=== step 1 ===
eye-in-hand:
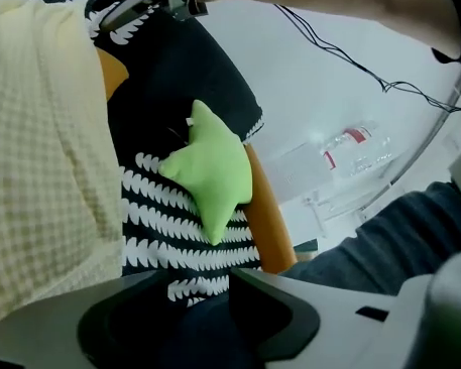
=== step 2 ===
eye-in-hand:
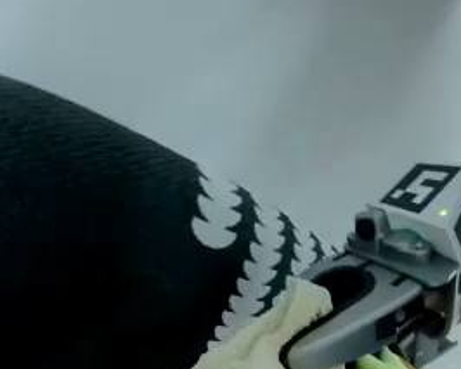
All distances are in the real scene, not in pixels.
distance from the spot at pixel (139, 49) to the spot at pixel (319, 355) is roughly 25 cm
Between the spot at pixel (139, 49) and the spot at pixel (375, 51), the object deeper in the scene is the spot at pixel (375, 51).
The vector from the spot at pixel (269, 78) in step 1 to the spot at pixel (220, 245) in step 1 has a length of 59 cm.
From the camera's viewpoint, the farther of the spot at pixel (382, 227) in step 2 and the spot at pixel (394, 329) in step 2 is the spot at pixel (382, 227) in step 2.
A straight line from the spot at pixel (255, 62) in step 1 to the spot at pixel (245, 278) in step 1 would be 60 cm long.
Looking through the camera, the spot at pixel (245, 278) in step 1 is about 8 cm away.
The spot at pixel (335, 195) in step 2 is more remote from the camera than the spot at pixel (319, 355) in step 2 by 24 cm.
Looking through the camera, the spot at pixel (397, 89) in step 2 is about 33 cm away.
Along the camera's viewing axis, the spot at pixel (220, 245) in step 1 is 37 cm out.
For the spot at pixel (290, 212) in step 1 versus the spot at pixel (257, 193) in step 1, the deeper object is the spot at pixel (290, 212) in step 1.
